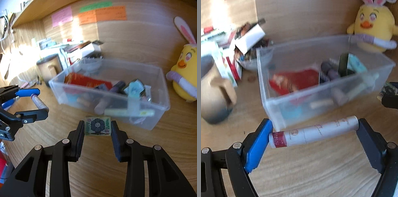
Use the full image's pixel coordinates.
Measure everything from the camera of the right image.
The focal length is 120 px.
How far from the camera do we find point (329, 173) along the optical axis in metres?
0.152

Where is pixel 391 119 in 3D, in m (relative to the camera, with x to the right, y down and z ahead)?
(0.179, 0.046, 0.194)

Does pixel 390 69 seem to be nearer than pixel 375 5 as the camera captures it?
Yes

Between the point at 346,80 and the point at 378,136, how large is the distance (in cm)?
10.9

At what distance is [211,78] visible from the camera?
0.166m

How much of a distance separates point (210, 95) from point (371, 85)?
0.298 m

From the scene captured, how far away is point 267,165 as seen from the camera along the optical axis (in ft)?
0.546

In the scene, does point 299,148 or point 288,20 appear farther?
point 288,20

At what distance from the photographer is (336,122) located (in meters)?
0.109

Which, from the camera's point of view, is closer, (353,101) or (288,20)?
(353,101)

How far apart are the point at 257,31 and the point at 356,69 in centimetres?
24.2

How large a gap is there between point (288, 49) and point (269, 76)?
0.080 metres

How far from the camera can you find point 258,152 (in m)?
0.084

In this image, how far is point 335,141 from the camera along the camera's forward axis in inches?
7.30

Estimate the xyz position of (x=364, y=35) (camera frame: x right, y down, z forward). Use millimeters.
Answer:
(188, -185, 294)

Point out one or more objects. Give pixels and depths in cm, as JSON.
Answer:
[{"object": "wooden bench", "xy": [314, 185], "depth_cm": 14.3}]

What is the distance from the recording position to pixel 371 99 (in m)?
0.232

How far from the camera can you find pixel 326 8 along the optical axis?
0.320 metres
